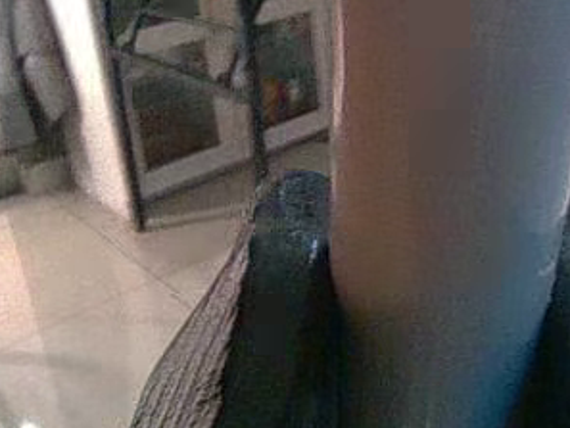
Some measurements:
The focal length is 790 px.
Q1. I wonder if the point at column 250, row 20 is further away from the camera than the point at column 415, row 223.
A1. Yes

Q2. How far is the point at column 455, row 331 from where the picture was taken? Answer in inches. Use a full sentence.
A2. The range from the camera to the point at column 455, row 331 is 2.6 inches.

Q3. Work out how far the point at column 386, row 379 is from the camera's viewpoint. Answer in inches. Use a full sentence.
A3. The depth at the point at column 386, row 379 is 2.8 inches.

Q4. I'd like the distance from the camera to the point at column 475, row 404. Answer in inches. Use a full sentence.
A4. From the viewpoint of this photo, the point at column 475, row 404 is 2.8 inches away.

